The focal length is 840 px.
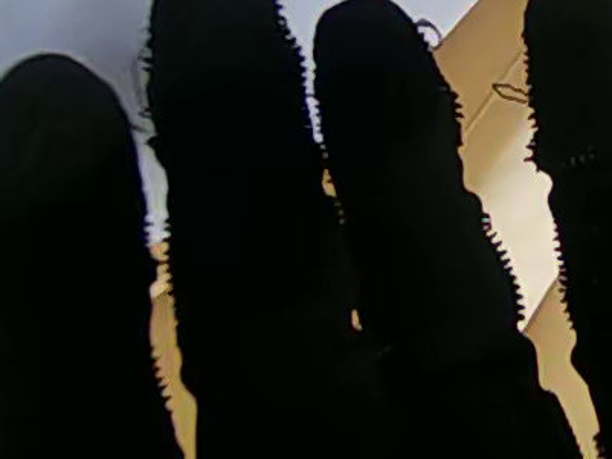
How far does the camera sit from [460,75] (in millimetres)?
444

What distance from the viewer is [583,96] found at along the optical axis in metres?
0.100

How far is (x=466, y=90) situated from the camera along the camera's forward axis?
0.440 metres

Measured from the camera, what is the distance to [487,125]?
429 millimetres
